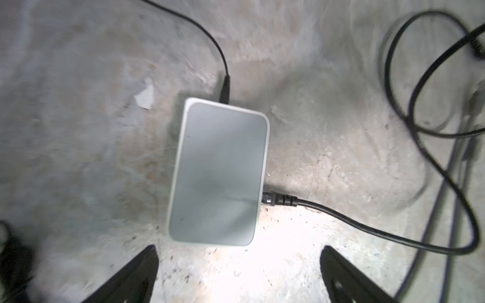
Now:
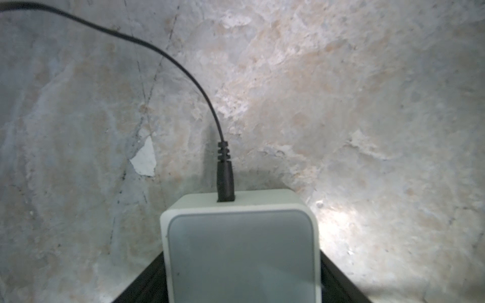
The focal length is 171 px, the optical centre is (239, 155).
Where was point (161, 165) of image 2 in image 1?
[157, 103]
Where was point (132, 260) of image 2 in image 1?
[119, 167]
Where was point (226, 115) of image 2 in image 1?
[204, 82]
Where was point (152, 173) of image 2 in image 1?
[149, 107]
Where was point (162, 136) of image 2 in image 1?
[161, 85]
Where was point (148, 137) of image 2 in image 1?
[151, 84]
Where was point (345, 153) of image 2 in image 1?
[268, 116]
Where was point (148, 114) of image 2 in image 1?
[154, 70]
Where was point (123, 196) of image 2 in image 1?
[124, 119]
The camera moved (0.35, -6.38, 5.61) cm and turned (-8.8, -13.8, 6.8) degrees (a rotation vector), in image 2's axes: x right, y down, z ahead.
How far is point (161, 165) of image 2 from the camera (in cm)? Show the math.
Match in image 1: (157, 103)
Lens distortion: small
Without the rotation = (157, 103) rotated by (8.8, 13.8, -6.8) degrees = (194, 86)
Disparity in y = 86 - 165 = -79 px
Pixels from centre = 86 - 155 = -69 px
Depth = (focal length × move down - pixels from centre × move ahead) / disparity = (171 × (-6.38) - (-69) × 5.61) / (-79) = (-1090.98 - (-387.09)) / (-79) = -703.89 / (-79) = 8.9 cm
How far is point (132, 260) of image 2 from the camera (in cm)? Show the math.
Match in image 1: (119, 167)
Lens distortion: small, but non-square pixels can throw off triangulation
Estimated depth ≈ 10.3 cm
